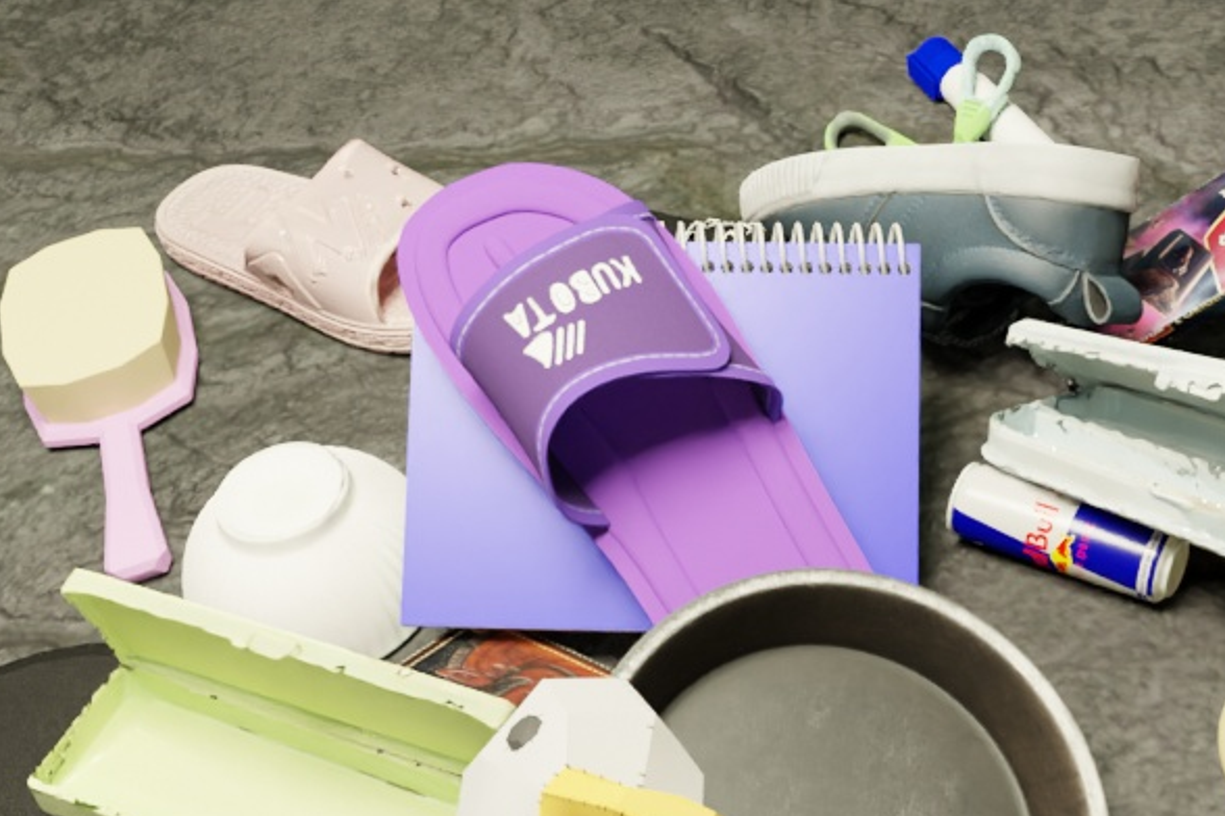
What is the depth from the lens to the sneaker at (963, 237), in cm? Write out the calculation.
Opposite edges: (739, 210), (1136, 205)
Actual size parallel to the image plane ≈ 18.1 cm
Apparent size = √((1136 - 739)² + (210 - 205)²) = 397 px
Focal length ≈ 1910 px
Distance from the camera = focal length × actual size / apparent size = 1910 × 18.1 / 397 = 87.1 cm
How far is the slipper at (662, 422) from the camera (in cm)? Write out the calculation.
Opposite edges: (467, 176), (764, 575)
Actual size parallel to the image plane ≈ 19.1 cm
Apparent size = √((764 - 467)² + (575 - 176)²) = 497 px
Distance from the camera = focal length × actual size / apparent size = 1910 × 19.1 / 497 = 73.4 cm
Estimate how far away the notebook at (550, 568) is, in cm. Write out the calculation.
Opposite edges: (405, 425), (921, 425)
Actual size parallel to the image plane ≈ 21.3 cm
Apparent size = 921 - 405 = 516 px
Distance from the camera = focal length × actual size / apparent size = 1910 × 21.3 / 516 = 78.8 cm
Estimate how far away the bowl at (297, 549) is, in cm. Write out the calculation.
Opposite edges: (182, 553), (403, 553)
Actual size parallel to the image plane ≈ 9.6 cm
Apparent size = 403 - 182 = 221 px
Distance from the camera = focal length × actual size / apparent size = 1910 × 9.6 / 221 = 83.0 cm
